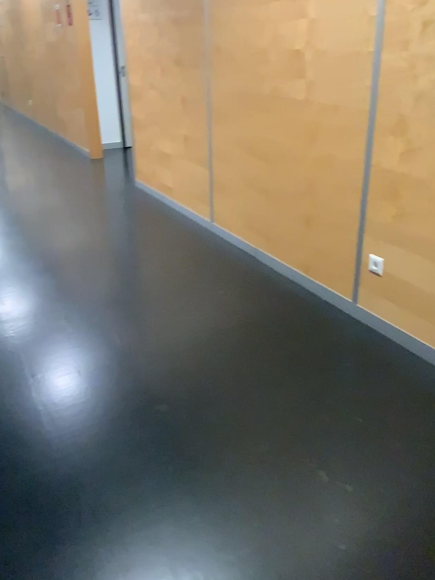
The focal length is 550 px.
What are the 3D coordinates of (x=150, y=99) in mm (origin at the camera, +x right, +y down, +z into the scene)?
(-573, -1637, 4671)

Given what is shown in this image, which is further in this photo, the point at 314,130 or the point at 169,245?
the point at 169,245

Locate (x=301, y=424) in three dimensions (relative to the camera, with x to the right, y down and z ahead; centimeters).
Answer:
(33, 53, 218)

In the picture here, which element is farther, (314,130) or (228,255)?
(228,255)

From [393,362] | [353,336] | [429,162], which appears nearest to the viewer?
[429,162]

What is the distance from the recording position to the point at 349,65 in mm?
2554

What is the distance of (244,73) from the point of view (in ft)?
10.9

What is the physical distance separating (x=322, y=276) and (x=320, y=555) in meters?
1.74

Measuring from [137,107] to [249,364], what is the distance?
3.20 meters

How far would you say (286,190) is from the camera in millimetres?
3240

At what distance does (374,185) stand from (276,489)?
4.83 ft

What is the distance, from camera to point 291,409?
2269 millimetres

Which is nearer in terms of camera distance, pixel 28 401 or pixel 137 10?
pixel 28 401

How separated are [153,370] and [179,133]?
2386 millimetres

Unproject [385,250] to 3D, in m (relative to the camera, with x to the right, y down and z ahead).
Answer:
(0.80, -0.19, 2.63)

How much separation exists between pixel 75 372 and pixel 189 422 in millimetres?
650

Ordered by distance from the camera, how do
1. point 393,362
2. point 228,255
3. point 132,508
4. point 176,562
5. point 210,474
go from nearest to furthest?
1. point 176,562
2. point 132,508
3. point 210,474
4. point 393,362
5. point 228,255

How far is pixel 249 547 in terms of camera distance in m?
1.67

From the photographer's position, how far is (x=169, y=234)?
4.25 metres

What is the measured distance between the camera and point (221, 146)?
3.79 meters

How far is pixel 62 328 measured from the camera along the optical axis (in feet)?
9.58

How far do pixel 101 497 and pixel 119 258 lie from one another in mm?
2181

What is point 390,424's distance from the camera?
2.16m
